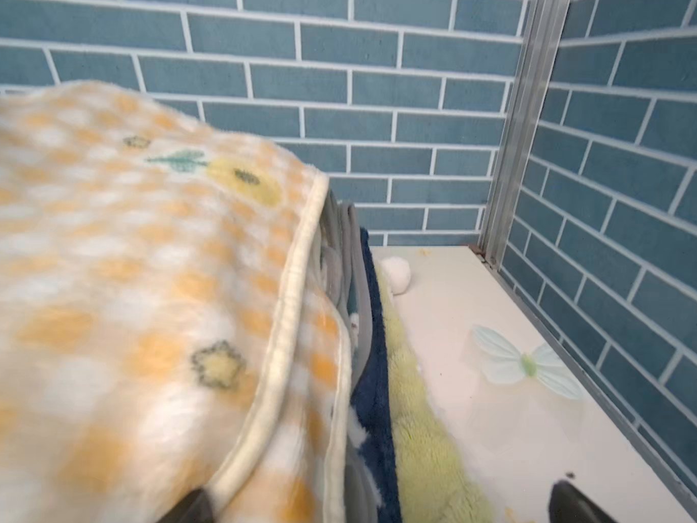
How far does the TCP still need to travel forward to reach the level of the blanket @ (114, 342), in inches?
0.8 inches

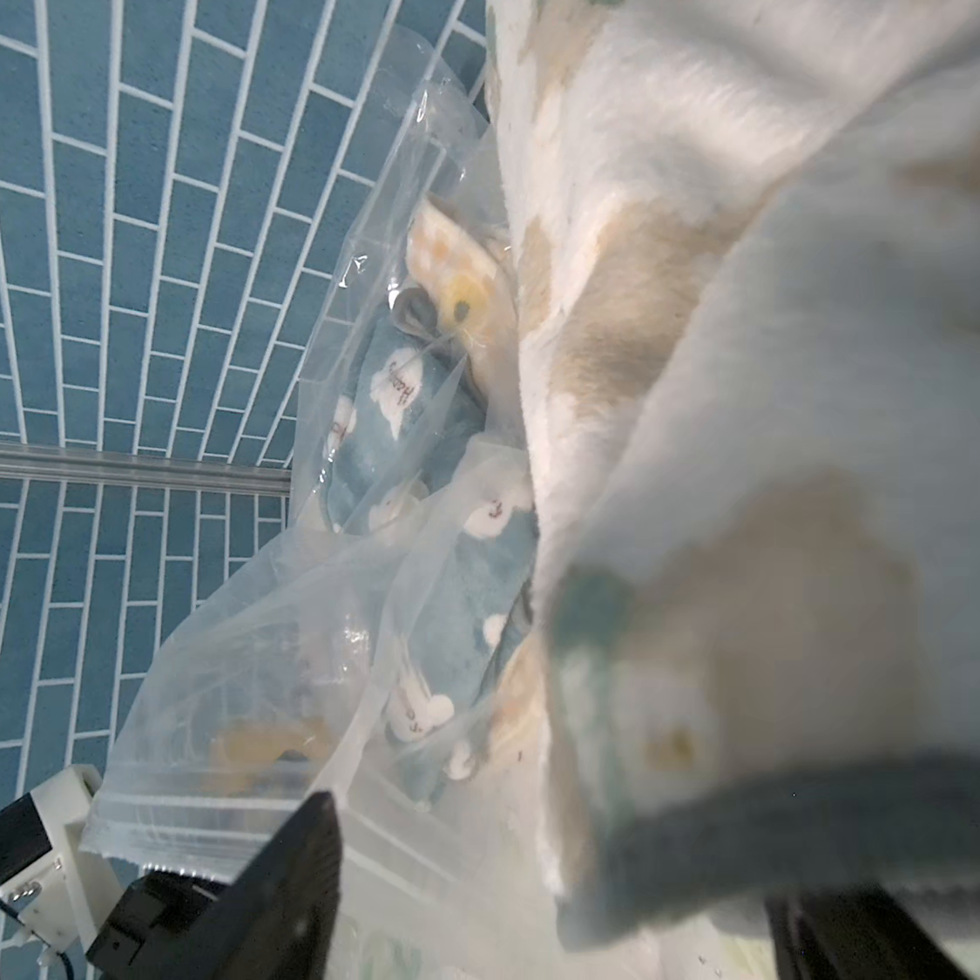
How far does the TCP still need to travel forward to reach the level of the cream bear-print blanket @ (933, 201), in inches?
1.2 inches

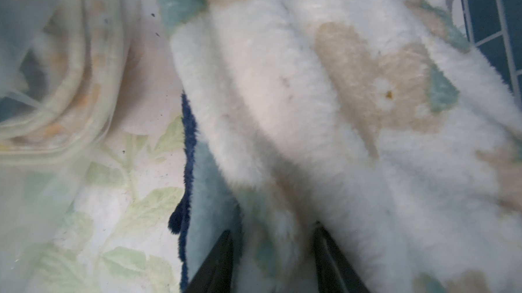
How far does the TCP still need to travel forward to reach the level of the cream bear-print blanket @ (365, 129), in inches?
1.0 inches

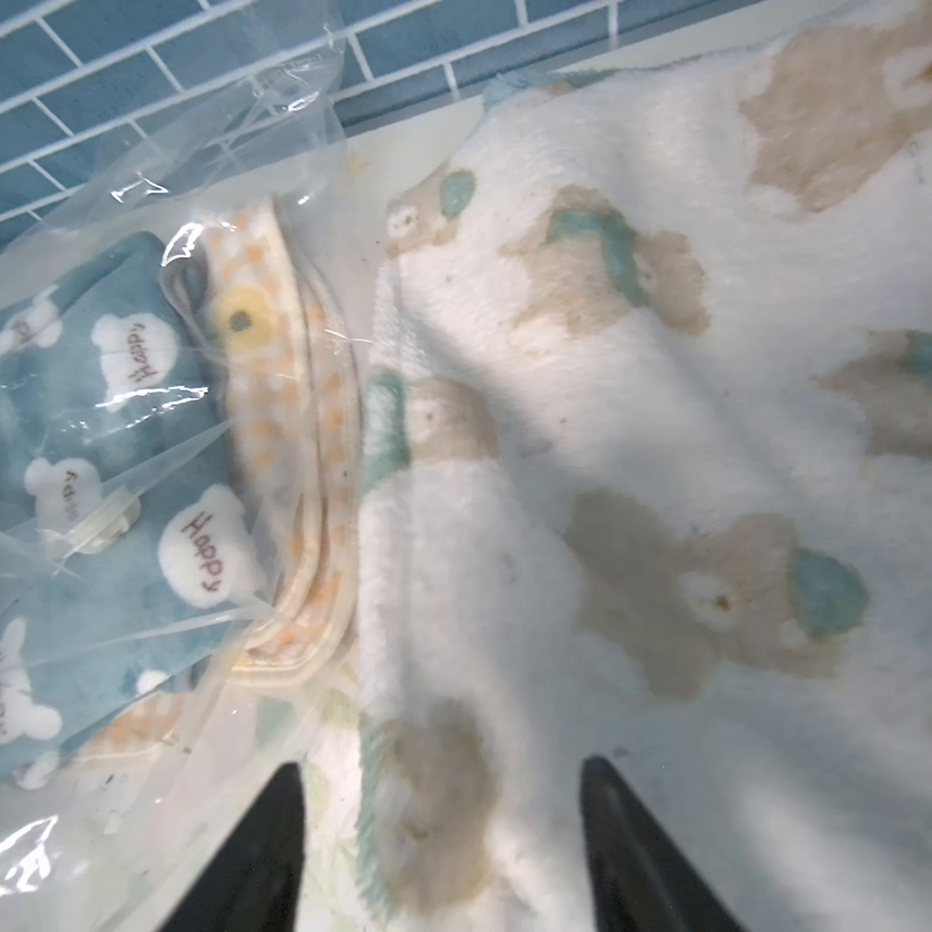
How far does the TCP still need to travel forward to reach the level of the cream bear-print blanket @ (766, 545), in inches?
3.0 inches

